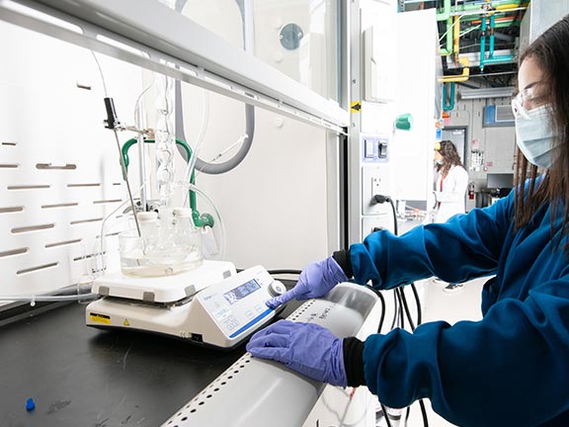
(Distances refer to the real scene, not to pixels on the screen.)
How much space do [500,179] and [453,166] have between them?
2257 mm

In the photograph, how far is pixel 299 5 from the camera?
1372 millimetres

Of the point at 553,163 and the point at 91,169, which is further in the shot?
the point at 91,169

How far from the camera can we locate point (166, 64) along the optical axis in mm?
624

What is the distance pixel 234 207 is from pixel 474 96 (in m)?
5.88

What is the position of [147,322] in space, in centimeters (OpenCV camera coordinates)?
(-26, 21, 77)

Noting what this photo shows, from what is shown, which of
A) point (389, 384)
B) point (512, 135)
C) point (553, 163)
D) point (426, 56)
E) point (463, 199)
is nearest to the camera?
point (389, 384)

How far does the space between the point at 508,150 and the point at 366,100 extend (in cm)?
590

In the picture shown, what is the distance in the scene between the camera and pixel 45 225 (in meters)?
1.09

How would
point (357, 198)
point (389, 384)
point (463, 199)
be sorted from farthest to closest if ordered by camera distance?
point (463, 199)
point (357, 198)
point (389, 384)

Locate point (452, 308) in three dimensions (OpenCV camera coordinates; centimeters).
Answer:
(148, 83, 321)

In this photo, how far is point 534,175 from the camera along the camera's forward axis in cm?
84

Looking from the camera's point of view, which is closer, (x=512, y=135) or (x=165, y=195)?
(x=165, y=195)

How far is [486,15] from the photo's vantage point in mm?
3636

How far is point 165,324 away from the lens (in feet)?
2.47

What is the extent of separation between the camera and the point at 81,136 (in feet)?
3.93

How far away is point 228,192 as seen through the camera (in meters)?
1.55

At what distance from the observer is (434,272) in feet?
3.22

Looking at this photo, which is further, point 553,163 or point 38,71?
point 38,71

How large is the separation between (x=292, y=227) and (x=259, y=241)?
15cm

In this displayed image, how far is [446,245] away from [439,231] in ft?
0.13

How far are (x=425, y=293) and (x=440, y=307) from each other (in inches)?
12.6

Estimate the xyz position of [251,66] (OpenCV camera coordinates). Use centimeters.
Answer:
(-6, -29, 77)
